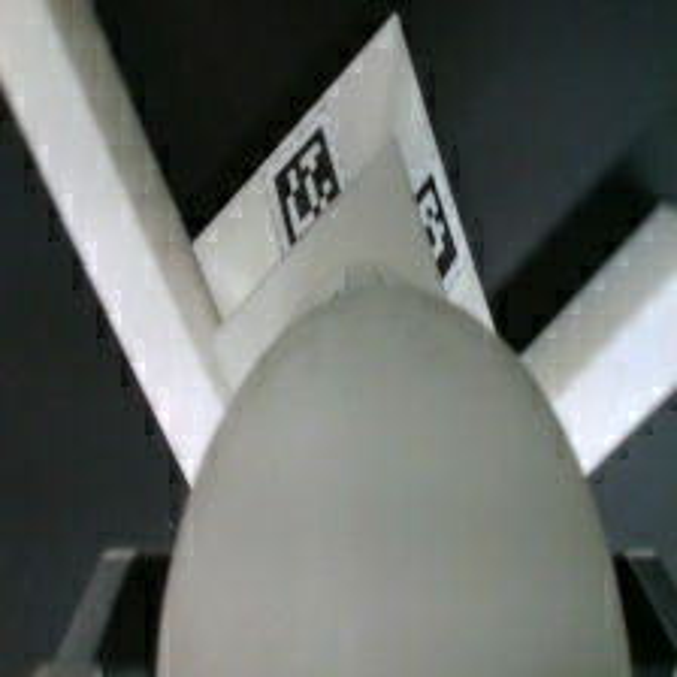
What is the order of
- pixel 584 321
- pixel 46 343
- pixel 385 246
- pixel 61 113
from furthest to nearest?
pixel 46 343, pixel 584 321, pixel 61 113, pixel 385 246

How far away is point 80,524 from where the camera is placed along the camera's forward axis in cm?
20.3

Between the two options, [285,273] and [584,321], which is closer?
[285,273]

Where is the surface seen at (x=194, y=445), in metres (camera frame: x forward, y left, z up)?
(0.161, 0.050, -0.021)

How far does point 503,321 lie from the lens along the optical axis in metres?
0.19

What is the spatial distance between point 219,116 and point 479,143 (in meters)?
0.10

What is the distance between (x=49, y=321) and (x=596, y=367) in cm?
20.1

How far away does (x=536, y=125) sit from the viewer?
17.4 cm

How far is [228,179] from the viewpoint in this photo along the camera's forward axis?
17.9 cm

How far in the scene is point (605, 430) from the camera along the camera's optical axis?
0.527 ft

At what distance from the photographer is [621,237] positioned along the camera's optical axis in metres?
0.18

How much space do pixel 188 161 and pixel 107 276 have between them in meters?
0.04

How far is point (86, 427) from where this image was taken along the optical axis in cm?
19.6

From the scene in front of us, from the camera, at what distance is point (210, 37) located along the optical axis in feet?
0.56

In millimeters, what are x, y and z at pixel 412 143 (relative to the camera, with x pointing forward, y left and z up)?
(166, -24, 37)

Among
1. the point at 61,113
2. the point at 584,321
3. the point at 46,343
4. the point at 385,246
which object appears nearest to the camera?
the point at 385,246

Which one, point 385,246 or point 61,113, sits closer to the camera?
point 385,246

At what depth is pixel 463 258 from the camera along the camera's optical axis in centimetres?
17.3

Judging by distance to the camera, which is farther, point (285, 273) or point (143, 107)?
point (143, 107)

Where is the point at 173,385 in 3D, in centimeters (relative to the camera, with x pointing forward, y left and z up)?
(15.7, 5.6, -1.0)

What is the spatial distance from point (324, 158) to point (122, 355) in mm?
94

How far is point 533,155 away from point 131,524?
0.18 metres
